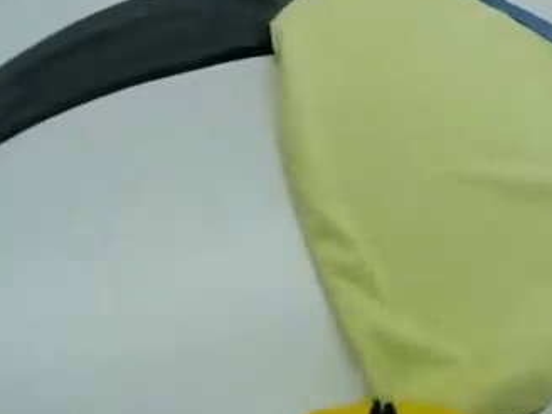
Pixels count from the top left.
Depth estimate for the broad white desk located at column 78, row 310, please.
Depth: 13.0 centimeters.
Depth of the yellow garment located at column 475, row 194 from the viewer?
I'd estimate 16.8 centimeters.
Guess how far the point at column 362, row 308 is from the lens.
It's 13.4 centimeters away.
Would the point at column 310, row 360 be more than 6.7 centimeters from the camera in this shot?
Yes.
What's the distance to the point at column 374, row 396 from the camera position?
It's roughly 11.6 centimeters from the lens.
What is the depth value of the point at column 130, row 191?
It's roughly 15.9 centimeters from the lens.
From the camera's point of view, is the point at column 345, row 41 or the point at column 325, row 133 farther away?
The point at column 345, row 41.
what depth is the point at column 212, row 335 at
Roughly 12.8 centimeters from the viewpoint.
